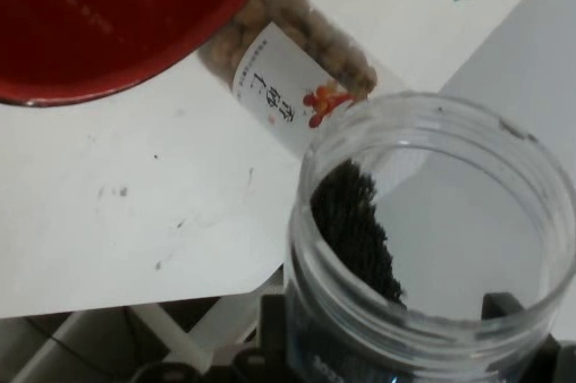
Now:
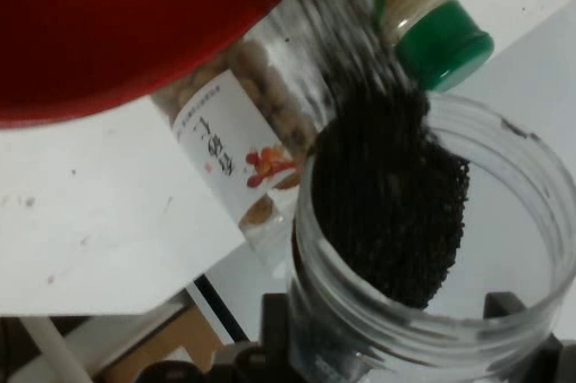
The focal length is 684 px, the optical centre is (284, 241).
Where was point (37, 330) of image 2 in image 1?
[163, 330]
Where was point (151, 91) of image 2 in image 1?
[197, 46]
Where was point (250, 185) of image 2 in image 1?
[312, 126]
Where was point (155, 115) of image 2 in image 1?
[215, 84]
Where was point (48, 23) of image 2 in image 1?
[95, 3]
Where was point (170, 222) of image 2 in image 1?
[256, 195]
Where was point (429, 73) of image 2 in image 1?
out of view
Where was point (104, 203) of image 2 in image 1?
[190, 183]
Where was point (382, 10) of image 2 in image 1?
out of view
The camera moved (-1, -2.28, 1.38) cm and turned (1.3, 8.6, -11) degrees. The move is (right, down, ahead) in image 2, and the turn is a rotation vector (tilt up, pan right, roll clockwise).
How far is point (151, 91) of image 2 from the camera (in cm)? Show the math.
Match in image 1: (197, 46)
Lens distortion: small
Without the rotation = (197, 46) rotated by (-1.3, -8.6, 11) degrees = (130, 34)
Disparity in y = 34 - 91 = -57 px
Pixels from centre = 34 - 241 = -207 px
Depth = (focal length * move down - pixels from centre * move ahead) / disparity = (684 * (-2.28) - (-207) * 1.38) / (-57) = (-1559.52 - (-285.66)) / (-57) = -1273.86 / (-57) = 22.3 cm
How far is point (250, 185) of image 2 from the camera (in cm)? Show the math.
Match in image 1: (312, 126)
Lens distortion: small
Without the rotation = (312, 126) rotated by (-1.3, -8.6, 11) degrees = (230, 139)
Disparity in y = 139 - 185 = -46 px
Pixels from centre = 139 - 241 = -102 px
Depth = (focal length * move down - pixels from centre * move ahead) / disparity = (684 * (-2.28) - (-102) * 1.38) / (-46) = (-1559.52 - (-140.76)) / (-46) = -1418.76 / (-46) = 30.8 cm
